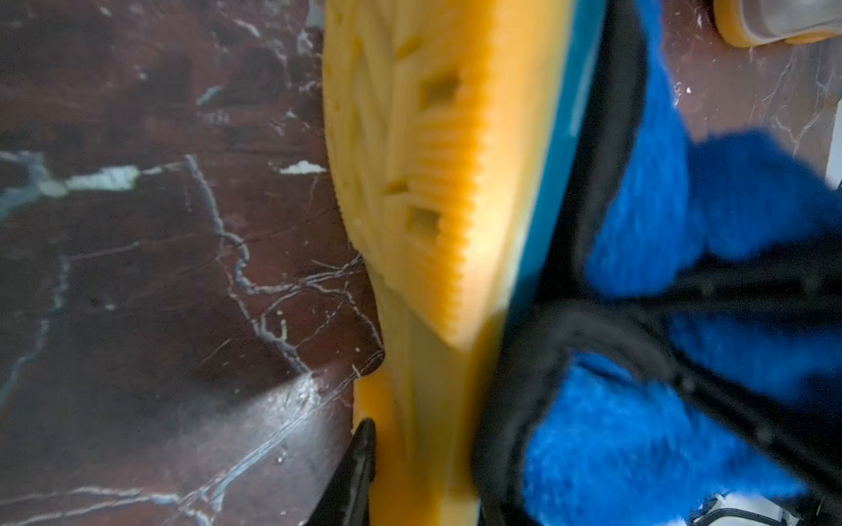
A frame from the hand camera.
Shift needed to aim at the bright blue fluffy cloth at (726, 187), excluding any forward motion?
=> Right by 0.056m, then up by 0.075m
